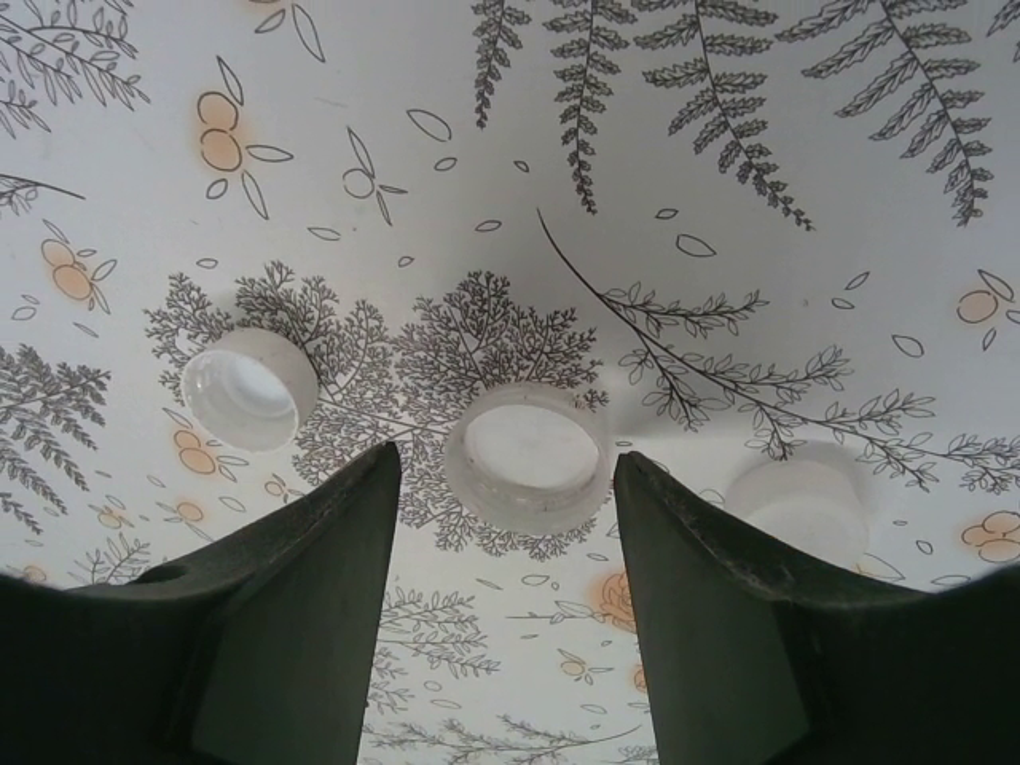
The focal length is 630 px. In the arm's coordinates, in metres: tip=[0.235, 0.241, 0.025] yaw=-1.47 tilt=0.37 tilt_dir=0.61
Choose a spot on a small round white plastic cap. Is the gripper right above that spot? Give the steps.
Small round white plastic cap: pixel (526, 453)
Going straight down, the gripper lands at: (515, 430)
Gap right in the picture: about 0.003 m
Gap up in the picture: about -0.007 m
Picture right, in the arm's axes = (cos(yaw), sin(yaw)) = (cos(-1.47), sin(-1.47)) = (0.101, -0.995)
Picture up, in the arm's axes = (-sin(yaw), cos(yaw)) = (0.995, 0.101)
Move = gap right * picture right + gap up * picture up = 0.003 * (0.101, -0.995) + (-0.007) * (0.995, 0.101) = (-0.007, -0.004) m
Goal = tip + move = (0.235, 0.241) + (-0.007, -0.004) = (0.228, 0.237) m
Distance to move = sqrt((-0.007)^2 + (-0.004)^2) = 0.008 m
Lined up (within 0.02 m)? 0.008 < 0.02, so yes
